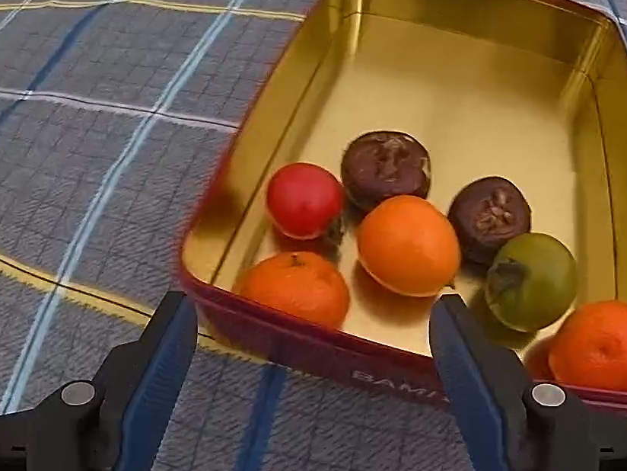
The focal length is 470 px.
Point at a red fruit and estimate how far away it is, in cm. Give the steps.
Position in the image: (302, 193)
Edge pixels: (272, 176), (333, 222)
Apparent span = sqrt((333 - 272)^2 + (222 - 176)^2) = 76 px
True span: about 3.0 cm
Depth = focal length * true span / apparent span = 470 * 3.0 / 76 = 18.6 cm
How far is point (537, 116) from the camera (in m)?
0.249
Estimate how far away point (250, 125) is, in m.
0.179
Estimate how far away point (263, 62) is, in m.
0.275
